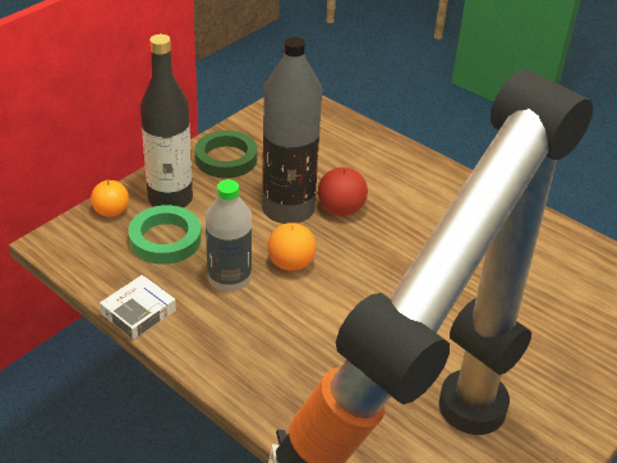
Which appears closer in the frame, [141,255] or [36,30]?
[141,255]

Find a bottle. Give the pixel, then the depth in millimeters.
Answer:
(229, 239), 1326 millimeters

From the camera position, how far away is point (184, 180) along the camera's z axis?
1.50 meters

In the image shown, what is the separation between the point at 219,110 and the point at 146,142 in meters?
1.40

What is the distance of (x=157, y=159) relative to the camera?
4.791 ft

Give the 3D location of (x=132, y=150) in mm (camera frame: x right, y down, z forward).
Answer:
(-389, -179, 2025)

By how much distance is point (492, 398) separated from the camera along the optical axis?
1208 millimetres

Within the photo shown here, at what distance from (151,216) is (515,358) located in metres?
0.62

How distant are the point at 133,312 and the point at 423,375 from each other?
628 mm

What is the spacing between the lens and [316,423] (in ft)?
2.78

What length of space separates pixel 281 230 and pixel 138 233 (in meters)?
0.23

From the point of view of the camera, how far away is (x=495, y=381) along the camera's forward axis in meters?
1.18

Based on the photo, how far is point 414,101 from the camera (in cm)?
291.3

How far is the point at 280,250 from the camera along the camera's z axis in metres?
1.39

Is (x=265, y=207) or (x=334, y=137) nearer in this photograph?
(x=265, y=207)

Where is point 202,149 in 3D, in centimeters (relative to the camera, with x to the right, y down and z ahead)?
(-18.7, -14.5, 162.3)

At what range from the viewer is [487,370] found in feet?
3.82
